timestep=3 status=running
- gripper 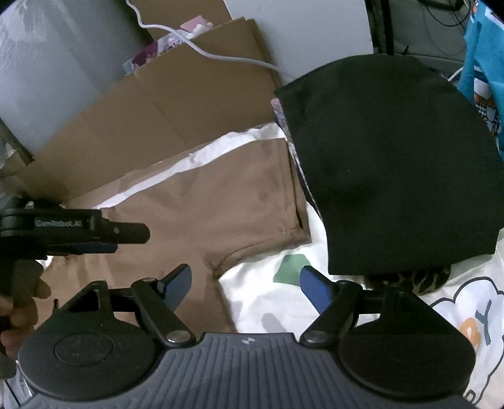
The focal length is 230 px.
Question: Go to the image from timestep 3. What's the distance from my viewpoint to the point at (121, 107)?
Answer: 40.0 cm

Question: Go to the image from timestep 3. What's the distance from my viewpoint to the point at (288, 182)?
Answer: 30.9 cm

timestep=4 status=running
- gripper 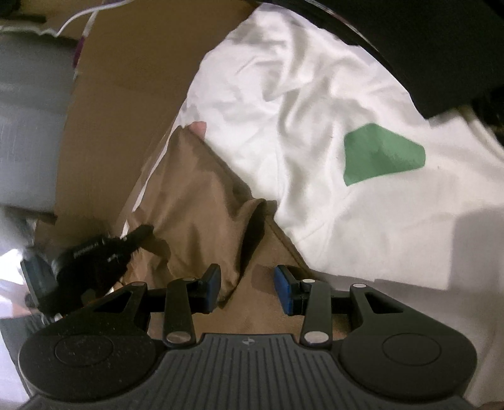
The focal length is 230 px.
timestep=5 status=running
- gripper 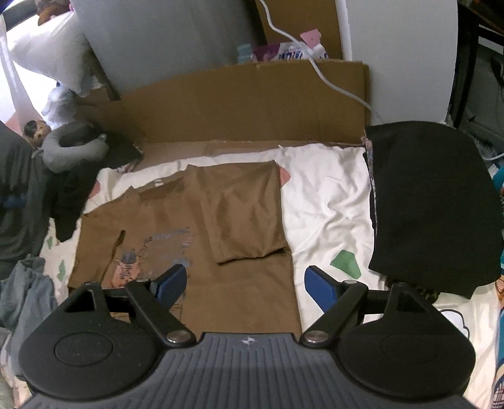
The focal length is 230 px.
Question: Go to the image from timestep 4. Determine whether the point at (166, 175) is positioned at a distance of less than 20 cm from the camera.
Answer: no

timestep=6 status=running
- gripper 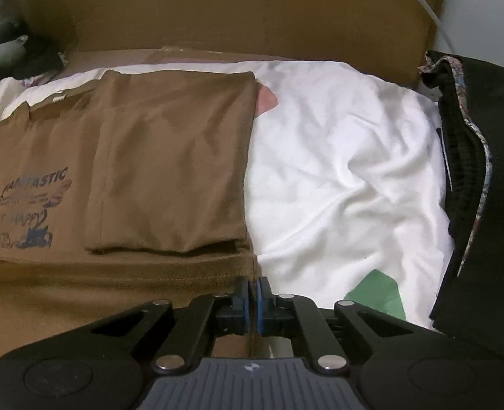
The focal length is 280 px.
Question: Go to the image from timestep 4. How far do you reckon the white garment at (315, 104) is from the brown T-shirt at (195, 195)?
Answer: 15.5 cm

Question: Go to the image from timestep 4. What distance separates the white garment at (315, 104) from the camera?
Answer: 15.6 cm

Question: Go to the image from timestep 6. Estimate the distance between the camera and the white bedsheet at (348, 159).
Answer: 23.1 cm

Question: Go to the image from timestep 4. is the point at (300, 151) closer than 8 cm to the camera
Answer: no

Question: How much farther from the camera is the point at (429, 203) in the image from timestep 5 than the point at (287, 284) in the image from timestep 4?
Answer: 16.4 cm

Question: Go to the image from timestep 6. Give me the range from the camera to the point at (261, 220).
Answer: 20.7 cm

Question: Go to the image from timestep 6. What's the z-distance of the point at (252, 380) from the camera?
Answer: 5.0 cm

